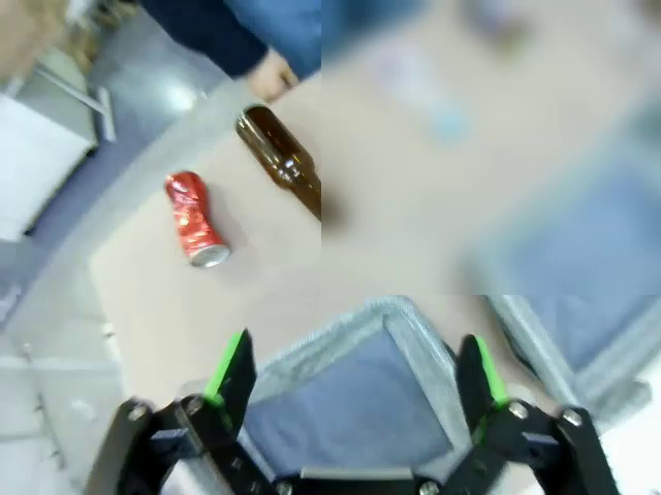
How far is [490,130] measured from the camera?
385mm

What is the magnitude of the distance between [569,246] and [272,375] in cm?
33.9

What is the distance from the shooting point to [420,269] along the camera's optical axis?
1.181 ft

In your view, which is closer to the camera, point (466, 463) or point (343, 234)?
point (466, 463)

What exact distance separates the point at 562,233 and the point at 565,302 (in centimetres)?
7.5

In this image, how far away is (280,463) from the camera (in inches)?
13.05

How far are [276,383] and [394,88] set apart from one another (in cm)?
35.5

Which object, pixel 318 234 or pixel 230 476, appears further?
pixel 318 234

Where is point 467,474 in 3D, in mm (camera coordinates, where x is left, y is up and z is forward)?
(-32, -49, 70)

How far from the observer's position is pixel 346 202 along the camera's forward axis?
0.388 m

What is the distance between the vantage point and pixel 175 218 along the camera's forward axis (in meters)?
0.405

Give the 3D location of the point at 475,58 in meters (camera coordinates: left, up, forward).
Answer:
(-0.198, 0.255, 0.410)

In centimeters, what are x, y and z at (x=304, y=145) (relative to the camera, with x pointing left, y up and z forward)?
(2.0, 12.3, 40.9)

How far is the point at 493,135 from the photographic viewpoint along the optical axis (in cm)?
38.3

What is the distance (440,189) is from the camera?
37.7cm

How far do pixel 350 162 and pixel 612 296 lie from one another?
32.8cm

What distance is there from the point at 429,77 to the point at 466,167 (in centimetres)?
12.9

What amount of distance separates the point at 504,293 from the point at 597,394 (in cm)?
15.6

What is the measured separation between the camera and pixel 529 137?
0.375 metres

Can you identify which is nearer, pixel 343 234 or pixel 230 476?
pixel 230 476

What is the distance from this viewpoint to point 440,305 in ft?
1.140
